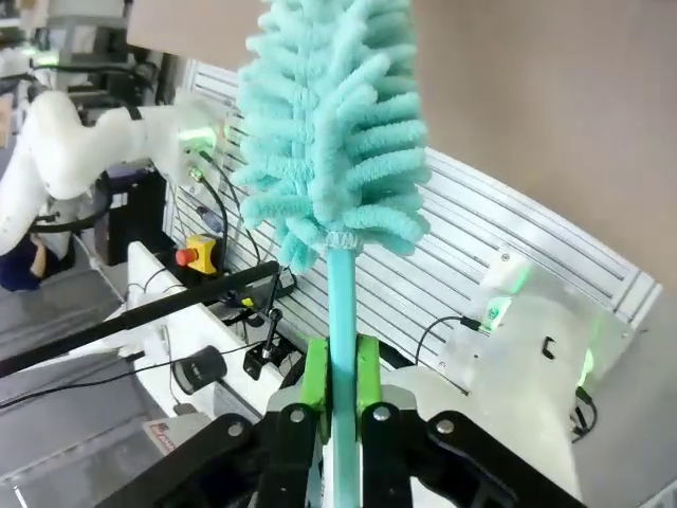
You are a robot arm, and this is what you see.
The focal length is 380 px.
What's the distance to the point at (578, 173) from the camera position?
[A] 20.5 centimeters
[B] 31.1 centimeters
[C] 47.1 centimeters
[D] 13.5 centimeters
[B]
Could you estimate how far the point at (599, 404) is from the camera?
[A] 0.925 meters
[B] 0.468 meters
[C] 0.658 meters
[B]
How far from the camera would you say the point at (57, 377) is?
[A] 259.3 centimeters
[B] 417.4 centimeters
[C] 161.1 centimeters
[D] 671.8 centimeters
[A]
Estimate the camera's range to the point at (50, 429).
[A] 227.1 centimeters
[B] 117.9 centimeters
[A]
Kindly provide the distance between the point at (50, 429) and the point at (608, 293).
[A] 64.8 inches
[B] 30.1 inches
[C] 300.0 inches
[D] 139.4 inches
[D]
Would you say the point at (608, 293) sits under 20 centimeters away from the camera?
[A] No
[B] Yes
[A]
